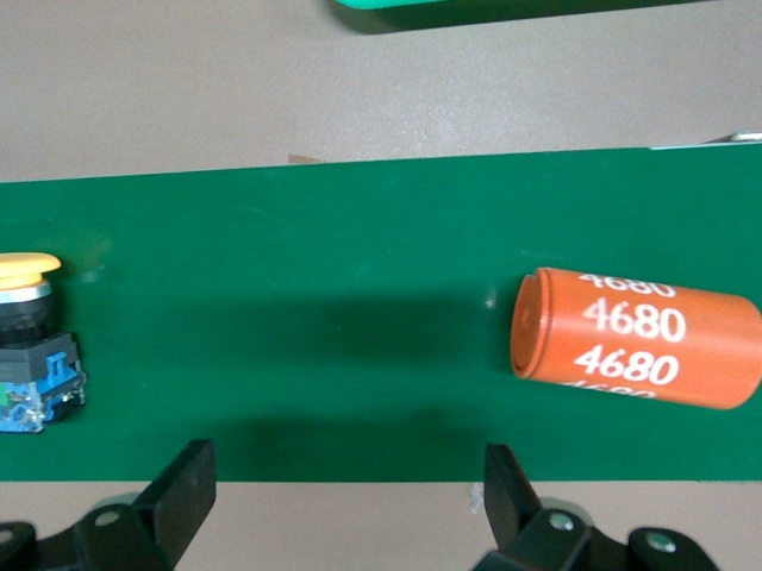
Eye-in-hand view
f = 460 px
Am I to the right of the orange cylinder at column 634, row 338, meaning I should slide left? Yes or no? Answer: no
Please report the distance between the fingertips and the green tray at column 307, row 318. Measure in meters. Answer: 0.070 m
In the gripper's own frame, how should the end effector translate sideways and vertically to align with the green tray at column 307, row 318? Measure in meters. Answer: left 0.023 m, up 0.040 m
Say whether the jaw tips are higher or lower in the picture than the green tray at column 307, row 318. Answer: lower
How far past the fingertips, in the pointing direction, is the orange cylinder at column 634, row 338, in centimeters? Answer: 0.6 cm
